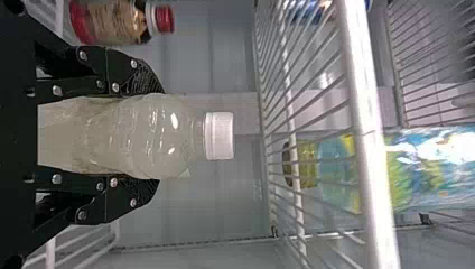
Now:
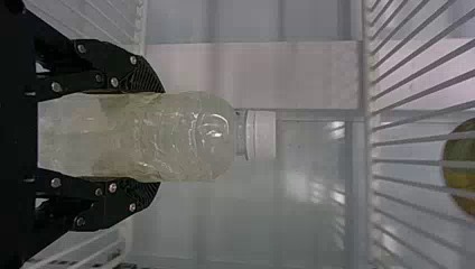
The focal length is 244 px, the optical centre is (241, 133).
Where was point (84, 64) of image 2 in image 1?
on the gripper
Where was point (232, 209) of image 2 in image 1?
[187, 203]
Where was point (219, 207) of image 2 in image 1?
[178, 203]
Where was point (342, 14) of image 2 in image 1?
[248, 73]
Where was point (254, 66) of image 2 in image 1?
[195, 110]
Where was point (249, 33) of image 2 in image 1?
[190, 87]
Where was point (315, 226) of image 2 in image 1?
[240, 208]
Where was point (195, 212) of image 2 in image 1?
[162, 208]
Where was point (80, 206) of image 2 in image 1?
on the gripper
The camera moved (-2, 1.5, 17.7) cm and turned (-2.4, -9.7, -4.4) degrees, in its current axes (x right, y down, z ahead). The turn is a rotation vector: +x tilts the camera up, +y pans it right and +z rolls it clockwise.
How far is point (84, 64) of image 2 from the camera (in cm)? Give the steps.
In image 1: it moves with the camera, so can't triangulate
Depth by eye ≈ 11.8 cm
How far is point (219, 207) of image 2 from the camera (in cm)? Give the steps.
In image 1: (178, 203)
Lens distortion: small
Corrected for the turn = (178, 203) rotated by (2.4, 9.7, 4.4) degrees = (216, 187)
Disparity in y = 187 − 207 = -20 px
Pixels from centre = 187 − 133 = 54 px
Depth = (focal length × move down − pixels from centre × move ahead) / disparity = (244 × 1.5 − 54 × 17.7) / (-20) = (366 − 955.8) / (-20) = -589.8 / (-20) = 29.5 cm
